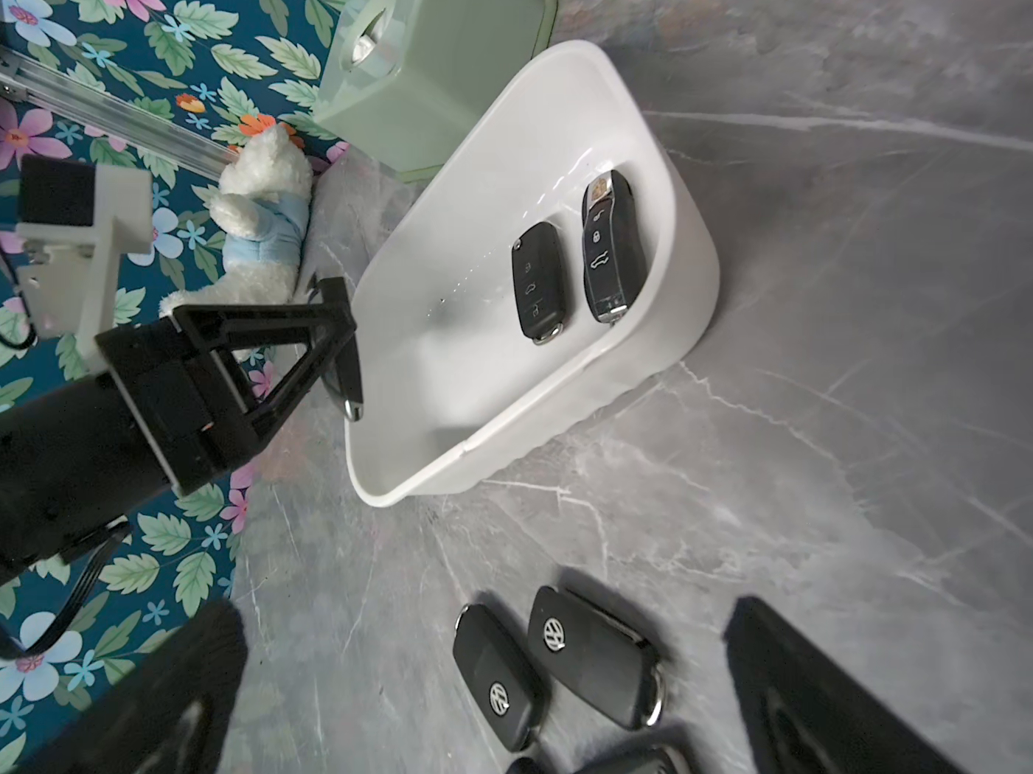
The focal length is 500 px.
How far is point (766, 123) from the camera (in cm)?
22.0
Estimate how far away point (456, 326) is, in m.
0.360
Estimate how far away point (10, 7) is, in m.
0.553
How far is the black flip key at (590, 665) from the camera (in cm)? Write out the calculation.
Real size ≈ 3.7 cm
Edge pixels: (573, 691), (620, 622)
Size in pixels = √((620 - 573)² + (691 - 622)²) = 83 px
Depth = focal length · real size / size in pixels = 500 · 3.7 / 83 = 22.3 cm
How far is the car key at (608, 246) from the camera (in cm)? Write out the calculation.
Real size ≈ 2.9 cm
Edge pixels: (582, 247), (641, 245)
Size in pixels = √((641 - 582)² + (247 - 245)²) = 59 px
Depth = focal length · real size / size in pixels = 500 · 2.9 / 59 = 24.6 cm
